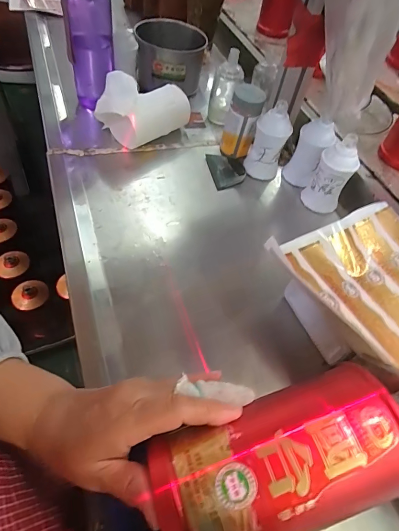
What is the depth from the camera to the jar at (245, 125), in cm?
56.6
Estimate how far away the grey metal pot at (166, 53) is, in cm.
68.0
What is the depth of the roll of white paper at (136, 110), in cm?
57.4
